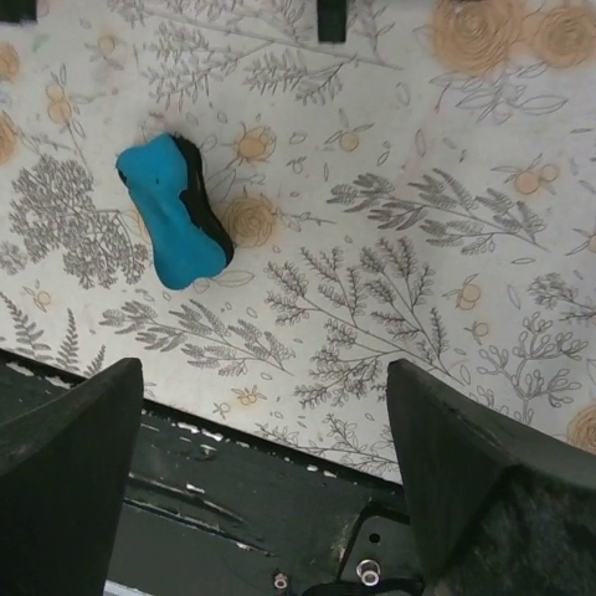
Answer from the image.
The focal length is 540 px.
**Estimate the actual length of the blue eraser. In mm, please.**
70 millimeters

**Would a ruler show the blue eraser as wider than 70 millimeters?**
No

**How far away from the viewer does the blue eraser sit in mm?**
259 millimeters

